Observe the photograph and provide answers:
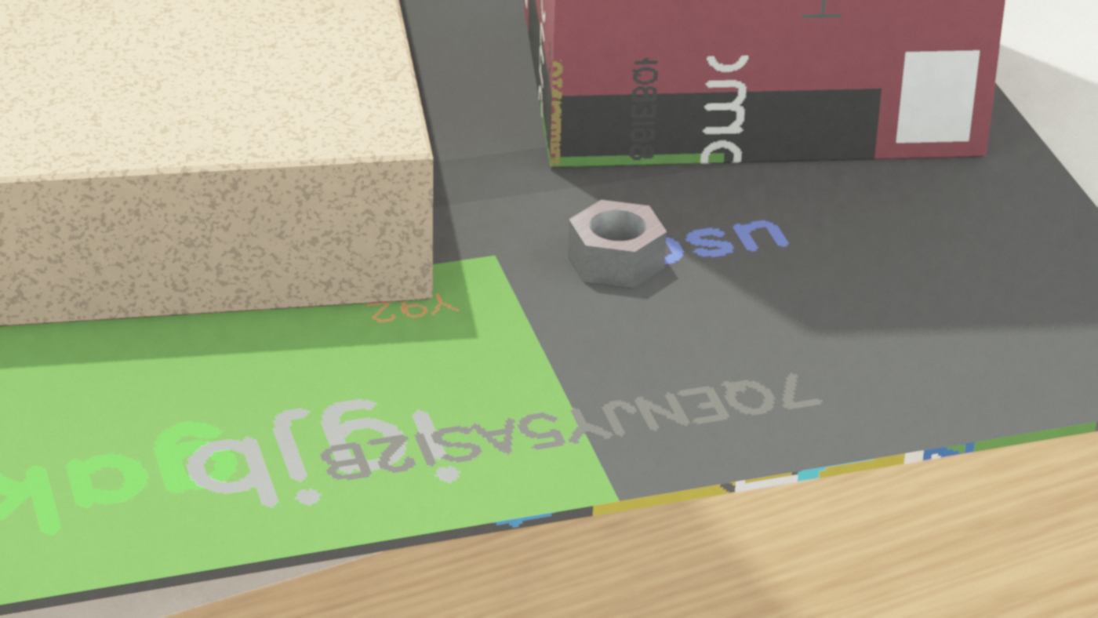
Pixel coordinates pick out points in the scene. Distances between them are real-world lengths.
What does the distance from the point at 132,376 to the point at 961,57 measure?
0.175m

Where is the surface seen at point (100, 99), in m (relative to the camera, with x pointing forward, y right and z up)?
(0.552, -0.082, 0.038)

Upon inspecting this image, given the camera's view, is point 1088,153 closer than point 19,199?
No

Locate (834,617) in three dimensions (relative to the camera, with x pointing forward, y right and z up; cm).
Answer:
(194.6, 18.4, -19.9)

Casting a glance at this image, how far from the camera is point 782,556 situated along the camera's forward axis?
1996 mm

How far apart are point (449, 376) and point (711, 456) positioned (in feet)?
0.166

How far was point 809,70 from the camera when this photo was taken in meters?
0.589

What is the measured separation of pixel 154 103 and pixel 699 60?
0.107 m

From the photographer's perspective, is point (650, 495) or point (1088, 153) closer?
point (650, 495)

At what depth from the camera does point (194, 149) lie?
1.769 feet

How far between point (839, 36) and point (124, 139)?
0.141 m

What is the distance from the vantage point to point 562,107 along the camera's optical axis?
1.931 feet

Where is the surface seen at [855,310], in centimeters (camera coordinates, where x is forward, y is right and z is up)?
(55.9, 5.7, 0.0)

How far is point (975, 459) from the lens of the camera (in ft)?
6.850

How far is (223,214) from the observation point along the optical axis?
21.27 inches

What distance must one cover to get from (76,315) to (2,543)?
63 mm

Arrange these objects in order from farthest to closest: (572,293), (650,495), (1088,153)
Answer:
(1088,153), (572,293), (650,495)

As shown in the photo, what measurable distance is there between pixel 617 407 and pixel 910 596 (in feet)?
4.792

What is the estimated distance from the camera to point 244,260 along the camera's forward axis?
21.52 inches

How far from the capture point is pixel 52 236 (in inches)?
21.17

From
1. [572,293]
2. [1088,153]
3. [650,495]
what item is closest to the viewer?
[650,495]

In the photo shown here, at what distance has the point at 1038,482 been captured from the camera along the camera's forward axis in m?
2.069
